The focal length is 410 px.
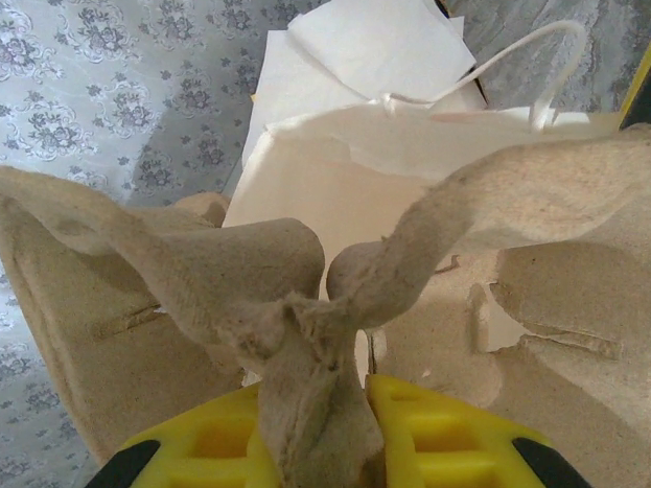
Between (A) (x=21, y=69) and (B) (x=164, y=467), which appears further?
(A) (x=21, y=69)

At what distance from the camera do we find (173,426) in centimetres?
6.8

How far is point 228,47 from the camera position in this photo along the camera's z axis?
53.9 centimetres

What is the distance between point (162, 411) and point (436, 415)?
7.8cm

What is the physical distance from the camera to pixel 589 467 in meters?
0.109

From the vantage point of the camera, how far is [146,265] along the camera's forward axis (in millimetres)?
63

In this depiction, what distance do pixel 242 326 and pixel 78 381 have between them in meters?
0.064

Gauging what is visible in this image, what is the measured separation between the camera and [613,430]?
0.105 metres

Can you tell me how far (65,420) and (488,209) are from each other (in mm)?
728

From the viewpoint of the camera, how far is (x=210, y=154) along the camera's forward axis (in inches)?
23.30

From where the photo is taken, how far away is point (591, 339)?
0.108m

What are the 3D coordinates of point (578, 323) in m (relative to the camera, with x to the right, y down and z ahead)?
(0.068, 0.021, 0.109)

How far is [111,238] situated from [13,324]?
54.8 cm

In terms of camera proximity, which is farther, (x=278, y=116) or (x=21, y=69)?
(x=278, y=116)

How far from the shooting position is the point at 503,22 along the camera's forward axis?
451 mm

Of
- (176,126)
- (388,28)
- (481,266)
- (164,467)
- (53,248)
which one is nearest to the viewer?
(164,467)

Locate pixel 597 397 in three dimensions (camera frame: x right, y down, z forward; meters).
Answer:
(0.072, 0.041, 0.108)

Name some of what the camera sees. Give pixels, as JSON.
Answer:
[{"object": "paper bag", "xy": [344, 181]}, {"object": "pulp carrier", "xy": [302, 296]}]
